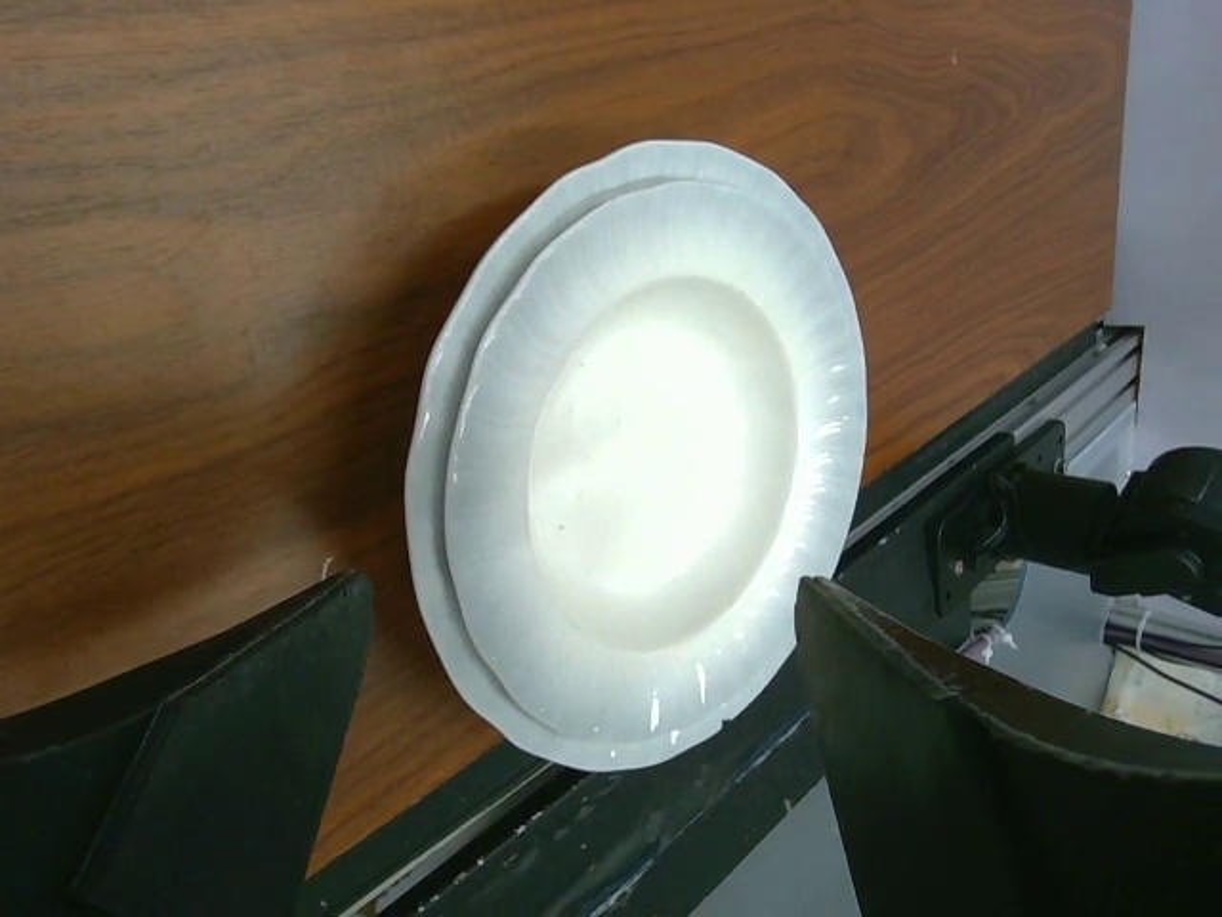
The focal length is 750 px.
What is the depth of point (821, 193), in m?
0.34
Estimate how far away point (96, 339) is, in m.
0.17
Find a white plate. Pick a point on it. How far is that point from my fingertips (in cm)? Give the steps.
Where the fingertips would meet: pixel (582, 588), depth: about 14.8 cm
White plate: pixel (659, 444), depth: about 26.9 cm
Forward = object depth - fingertip depth = 26.9 - 14.8 = 12.1 cm
Right of the fingertips: about 2.1 cm
Down from the fingertips: about -3.2 cm
Distance = sqrt(forward^2 + right^2 + down^2) = sqrt(12.1^2 + 2.1^2 + (-3.2)^2) = 12.7 cm
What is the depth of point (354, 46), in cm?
19.6
